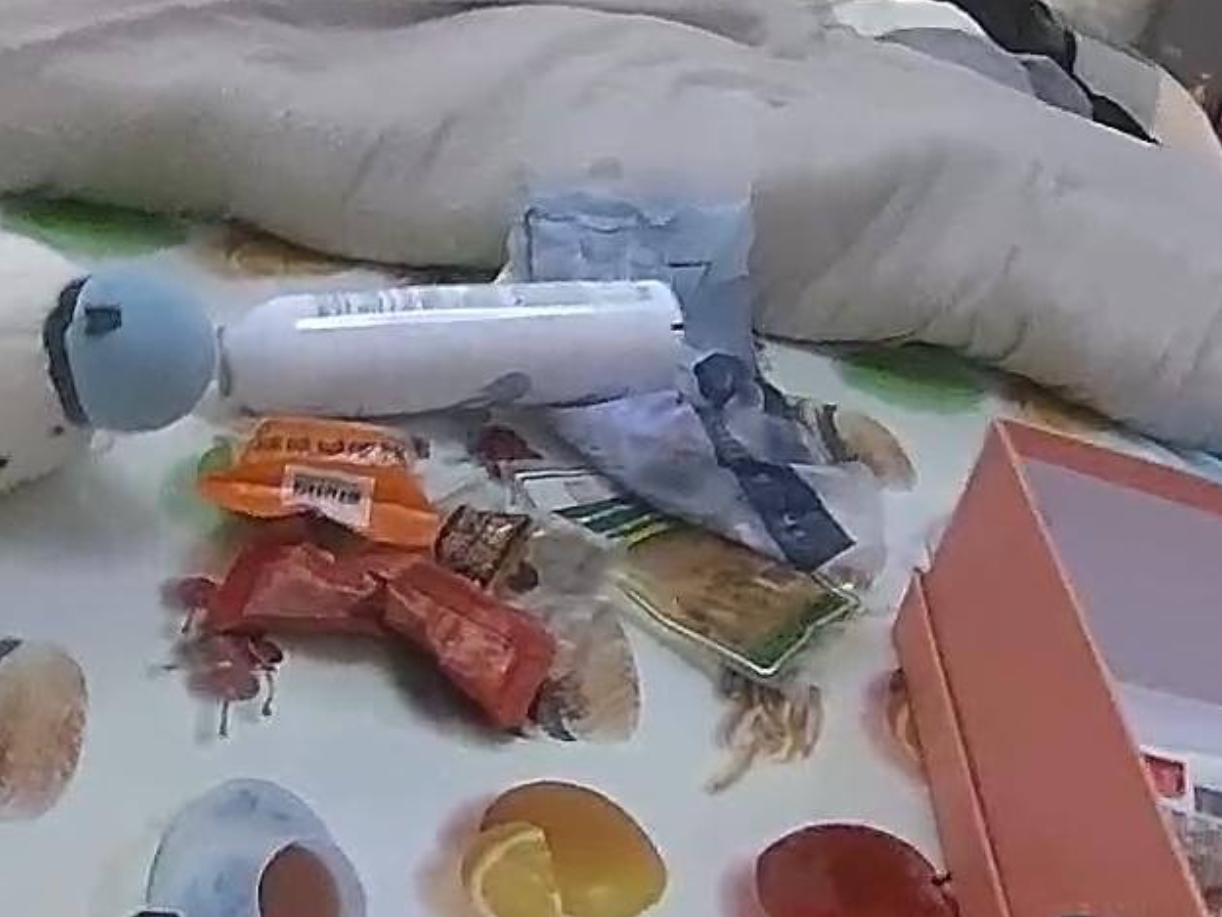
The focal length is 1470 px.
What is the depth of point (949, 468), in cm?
84.7
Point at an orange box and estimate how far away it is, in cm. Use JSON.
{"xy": [1138, 564], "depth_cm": 66.1}
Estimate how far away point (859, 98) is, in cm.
97.7
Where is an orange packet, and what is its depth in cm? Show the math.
Location: (292, 466)
Edges: (231, 454), (425, 494)
Span in pixels = √((425 - 231)² + (494 - 454)²) = 198 px
Actual span ≈ 8.0 cm
Distance = focal length · actual span / span in pixels = 1470 · 8.0 / 198 = 59.4 cm
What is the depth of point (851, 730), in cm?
61.3
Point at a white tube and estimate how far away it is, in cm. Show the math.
Location: (368, 352)
Edges: (452, 287), (458, 408)
Span in pixels = √((458 - 452)² + (408 - 287)²) = 121 px
Actual span ≈ 5.7 cm
Distance = focal length · actual span / span in pixels = 1470 · 5.7 / 121 = 69.2 cm
